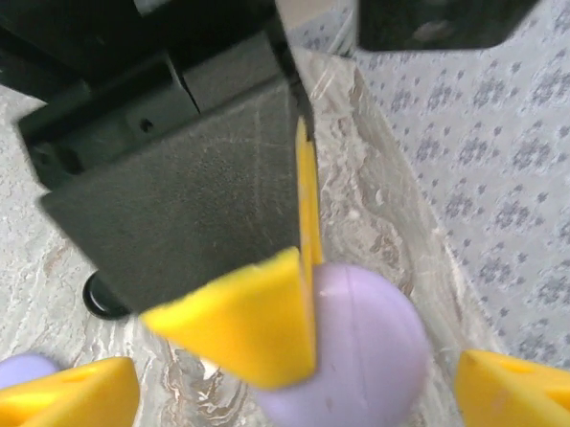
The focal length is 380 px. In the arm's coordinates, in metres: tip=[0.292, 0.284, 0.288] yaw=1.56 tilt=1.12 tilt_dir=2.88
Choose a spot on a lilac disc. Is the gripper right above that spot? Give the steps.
Lilac disc: at (364, 388)
Spot straight below the gripper: (296, 371)
Error right in the image ≈ 0.018 m
Error up in the image ≈ -0.003 m
Image right, in the arm's axes = (cos(yaw), sin(yaw)) = (cos(1.56), sin(1.56)) = (0.011, 1.000)
Image up, in the arm's axes = (-sin(yaw), cos(yaw)) = (-1.000, 0.011)
Move = error right × image right + error up × image up = 0.018 × (0.011, 1.000) + (-0.003) × (-1.000, 0.011) = (0.003, 0.018) m
Goal = tip + move = (0.292, 0.284) + (0.003, 0.018) = (0.295, 0.302) m
Distance to move = √(0.003² + 0.018²) = 0.018 m
Lined up (within 0.02 m)? 0.018 < 0.02, so yes
